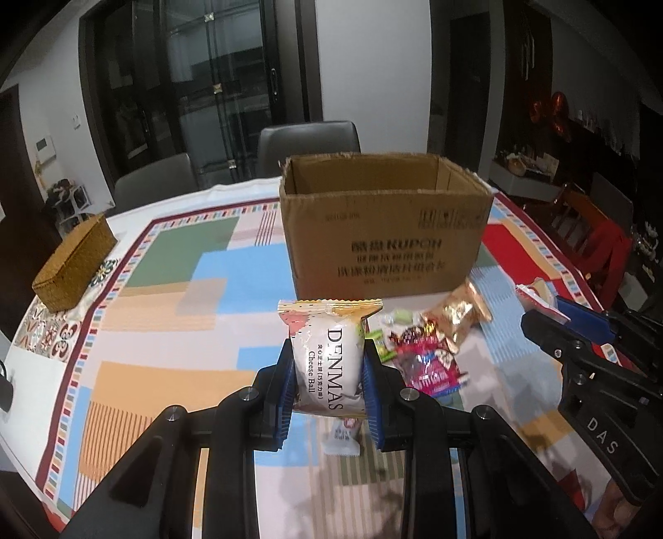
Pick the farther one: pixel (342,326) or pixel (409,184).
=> pixel (409,184)
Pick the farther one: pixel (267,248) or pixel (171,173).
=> pixel (171,173)
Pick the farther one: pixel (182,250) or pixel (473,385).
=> pixel (182,250)
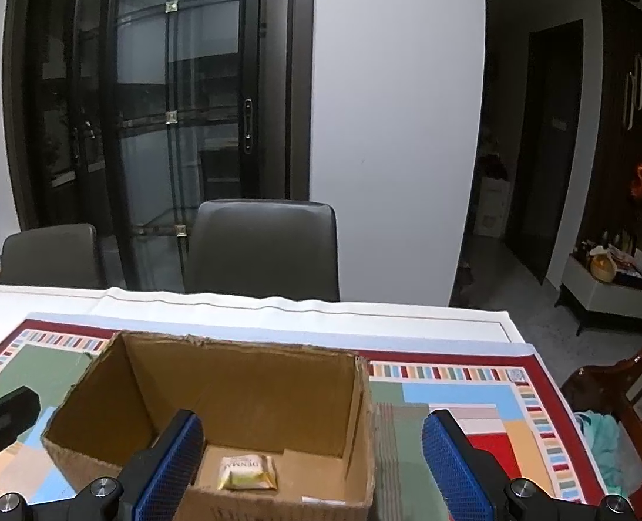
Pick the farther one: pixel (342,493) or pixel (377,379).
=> pixel (377,379)
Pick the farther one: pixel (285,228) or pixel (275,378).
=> pixel (285,228)
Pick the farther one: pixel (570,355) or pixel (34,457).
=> pixel (570,355)
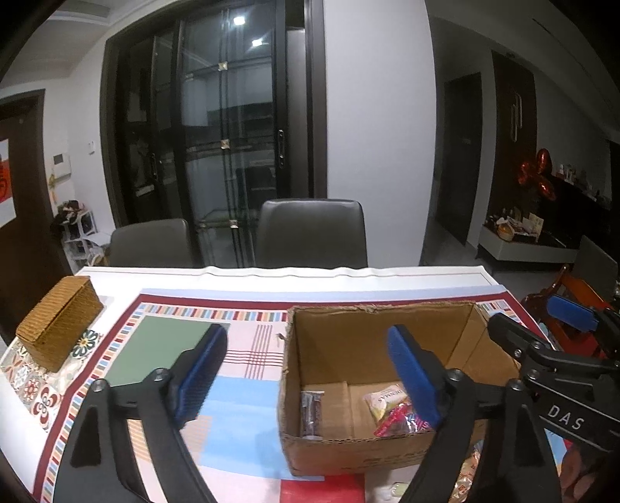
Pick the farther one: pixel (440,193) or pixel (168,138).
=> pixel (440,193)
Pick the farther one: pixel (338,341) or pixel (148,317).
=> pixel (148,317)
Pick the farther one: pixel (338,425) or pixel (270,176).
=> pixel (270,176)
